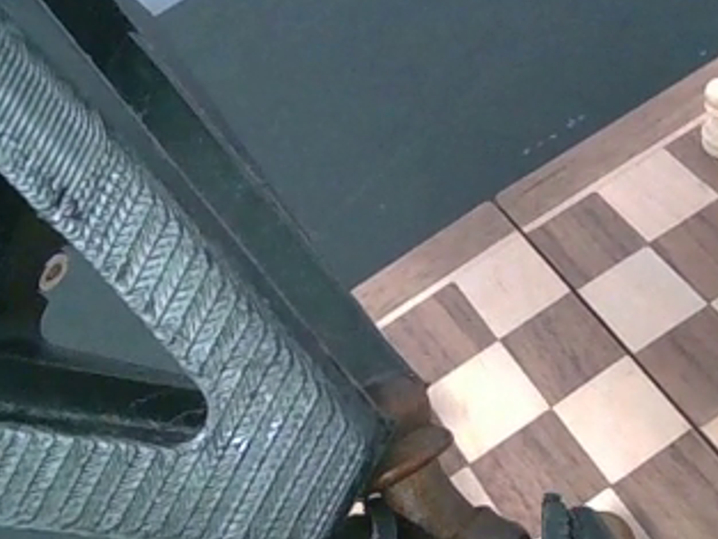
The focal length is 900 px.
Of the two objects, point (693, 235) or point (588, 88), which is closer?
point (693, 235)

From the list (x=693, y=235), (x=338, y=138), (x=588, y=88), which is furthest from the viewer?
(x=338, y=138)

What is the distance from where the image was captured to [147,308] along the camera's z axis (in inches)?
3.21

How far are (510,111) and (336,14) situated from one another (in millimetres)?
135

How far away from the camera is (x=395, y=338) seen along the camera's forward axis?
0.989 ft

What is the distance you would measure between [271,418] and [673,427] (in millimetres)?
192

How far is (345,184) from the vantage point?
1.282 ft

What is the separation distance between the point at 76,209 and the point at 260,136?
357 millimetres

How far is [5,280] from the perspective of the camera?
0.402 ft

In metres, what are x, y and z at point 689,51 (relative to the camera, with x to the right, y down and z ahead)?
(0.139, -0.092, 0.364)

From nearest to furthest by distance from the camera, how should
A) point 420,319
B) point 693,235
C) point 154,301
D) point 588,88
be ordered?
point 154,301 → point 693,235 → point 420,319 → point 588,88

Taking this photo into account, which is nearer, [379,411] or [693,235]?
[379,411]

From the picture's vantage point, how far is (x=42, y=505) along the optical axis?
0.083m

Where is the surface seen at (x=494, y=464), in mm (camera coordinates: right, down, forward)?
(40, 57, 261)

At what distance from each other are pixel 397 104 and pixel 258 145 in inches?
2.75

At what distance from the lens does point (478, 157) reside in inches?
14.61

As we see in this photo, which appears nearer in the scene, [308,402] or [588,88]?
[308,402]

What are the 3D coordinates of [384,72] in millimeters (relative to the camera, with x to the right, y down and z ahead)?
(13, -94, 427)

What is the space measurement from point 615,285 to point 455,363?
0.057m

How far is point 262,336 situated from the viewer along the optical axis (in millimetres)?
82

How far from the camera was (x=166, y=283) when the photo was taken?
0.267 feet

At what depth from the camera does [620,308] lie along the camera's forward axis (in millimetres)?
275

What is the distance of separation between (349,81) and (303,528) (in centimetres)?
36.7
